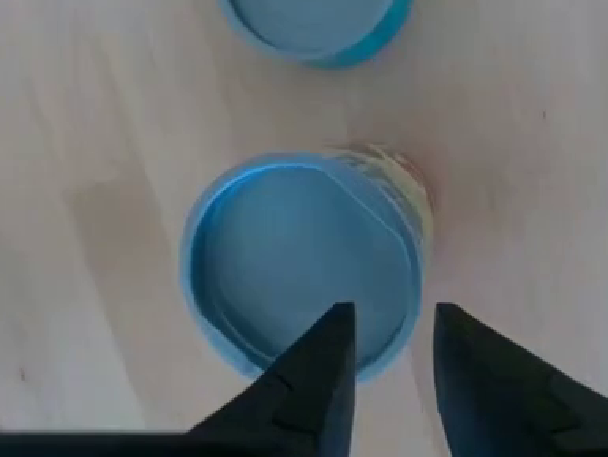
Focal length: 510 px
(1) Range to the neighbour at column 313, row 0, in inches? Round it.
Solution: Roughly 7 in.
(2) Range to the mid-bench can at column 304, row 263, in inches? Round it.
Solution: Roughly 5 in.
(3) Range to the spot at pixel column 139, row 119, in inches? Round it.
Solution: Roughly 9 in.
